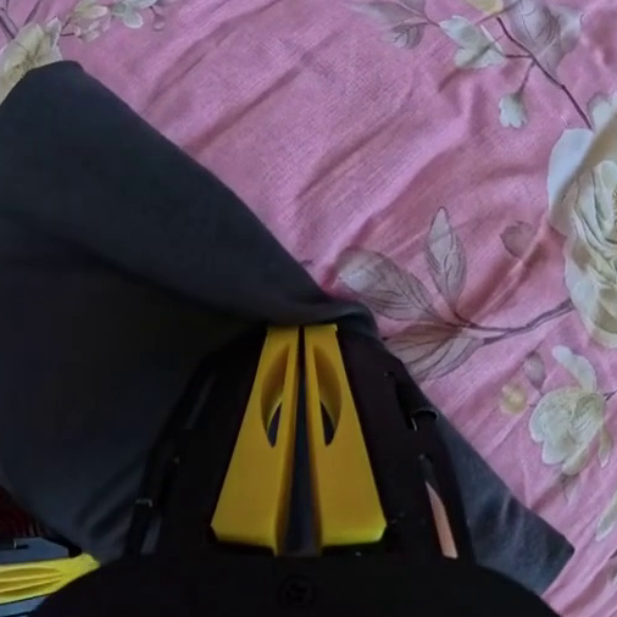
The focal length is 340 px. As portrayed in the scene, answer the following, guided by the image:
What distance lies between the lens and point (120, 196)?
0.401 ft

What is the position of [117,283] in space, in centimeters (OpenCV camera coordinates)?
(-8.2, -1.1, 13.2)

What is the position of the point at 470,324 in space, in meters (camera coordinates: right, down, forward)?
(0.075, 0.007, 0.148)

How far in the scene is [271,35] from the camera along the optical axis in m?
0.15

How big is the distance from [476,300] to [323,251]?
0.244 feet

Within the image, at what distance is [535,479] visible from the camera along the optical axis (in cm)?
14.6

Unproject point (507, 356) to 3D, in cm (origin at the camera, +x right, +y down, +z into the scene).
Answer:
(9.6, 2.2, 14.8)

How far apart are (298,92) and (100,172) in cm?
10.0

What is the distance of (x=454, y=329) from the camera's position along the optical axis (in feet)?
0.49

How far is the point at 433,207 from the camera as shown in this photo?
0.15 m

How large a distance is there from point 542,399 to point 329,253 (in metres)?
0.13

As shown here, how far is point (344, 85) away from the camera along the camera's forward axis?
0.496ft

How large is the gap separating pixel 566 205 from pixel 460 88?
3.41 inches

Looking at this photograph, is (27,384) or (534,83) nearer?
(27,384)

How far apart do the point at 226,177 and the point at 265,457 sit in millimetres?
125

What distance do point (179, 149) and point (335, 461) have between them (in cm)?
13.6

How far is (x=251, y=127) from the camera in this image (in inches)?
5.86

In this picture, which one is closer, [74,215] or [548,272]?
[74,215]

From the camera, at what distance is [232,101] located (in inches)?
5.83

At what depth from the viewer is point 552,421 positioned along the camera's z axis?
5.78 inches

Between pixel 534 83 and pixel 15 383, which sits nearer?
pixel 15 383
